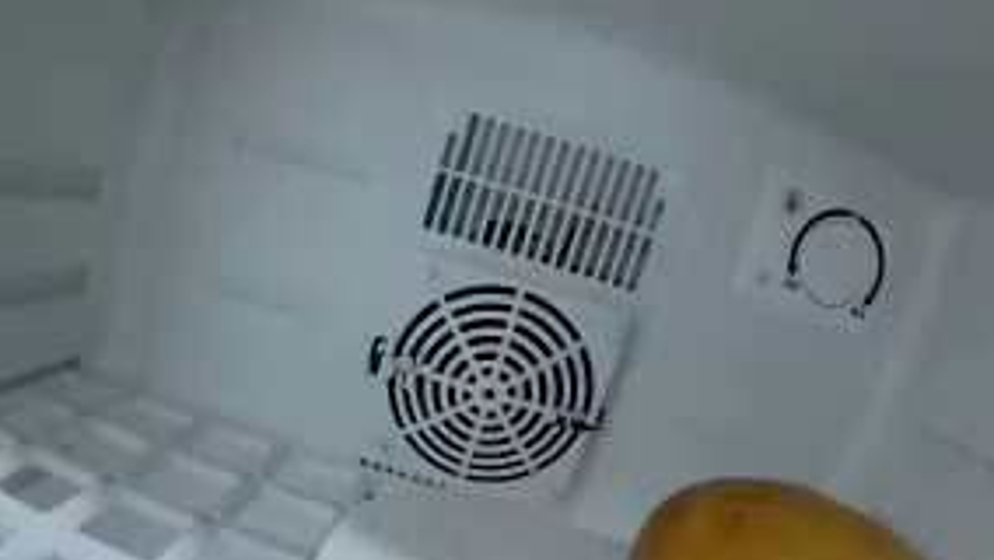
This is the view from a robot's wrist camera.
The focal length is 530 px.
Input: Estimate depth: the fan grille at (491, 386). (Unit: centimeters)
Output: Roughly 18.3 centimeters
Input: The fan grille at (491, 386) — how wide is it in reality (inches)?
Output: Roughly 2.9 inches
